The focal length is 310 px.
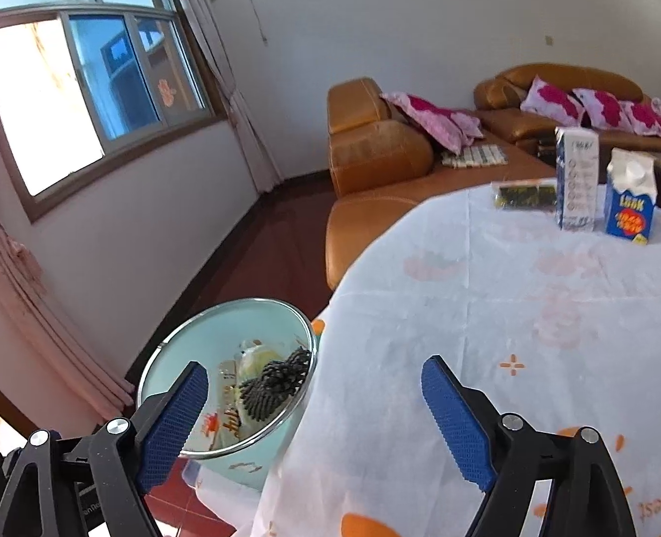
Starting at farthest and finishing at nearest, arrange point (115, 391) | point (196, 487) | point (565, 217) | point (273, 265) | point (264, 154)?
point (264, 154) → point (273, 265) → point (115, 391) → point (196, 487) → point (565, 217)

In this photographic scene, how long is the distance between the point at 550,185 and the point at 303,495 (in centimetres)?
50.2

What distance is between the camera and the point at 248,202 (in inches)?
93.94

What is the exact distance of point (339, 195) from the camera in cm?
126.4

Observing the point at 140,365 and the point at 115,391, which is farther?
the point at 140,365

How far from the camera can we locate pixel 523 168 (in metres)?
1.034

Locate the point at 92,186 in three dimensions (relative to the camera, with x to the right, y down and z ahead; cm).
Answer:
(-100.8, -36.5, 99.5)

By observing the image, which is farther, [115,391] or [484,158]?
[484,158]

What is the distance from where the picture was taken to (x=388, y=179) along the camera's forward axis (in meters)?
1.205

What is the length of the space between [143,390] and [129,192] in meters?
1.302

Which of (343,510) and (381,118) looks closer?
(343,510)

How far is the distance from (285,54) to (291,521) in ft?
9.237

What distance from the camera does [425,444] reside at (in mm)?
168

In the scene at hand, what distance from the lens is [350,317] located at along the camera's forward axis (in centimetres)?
29.2

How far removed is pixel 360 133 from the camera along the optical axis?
1239mm

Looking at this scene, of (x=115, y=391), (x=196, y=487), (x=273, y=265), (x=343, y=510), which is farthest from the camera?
(x=273, y=265)

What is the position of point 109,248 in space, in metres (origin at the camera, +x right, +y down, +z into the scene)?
(-0.948, -0.098, 1.080)

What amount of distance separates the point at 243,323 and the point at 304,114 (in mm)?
2443

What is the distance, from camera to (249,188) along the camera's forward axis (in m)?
2.418

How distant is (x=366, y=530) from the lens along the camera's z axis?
132 mm

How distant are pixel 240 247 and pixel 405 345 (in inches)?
78.93

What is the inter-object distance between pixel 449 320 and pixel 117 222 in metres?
1.403

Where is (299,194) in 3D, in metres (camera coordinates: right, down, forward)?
(-0.274, -0.673, 2.748)
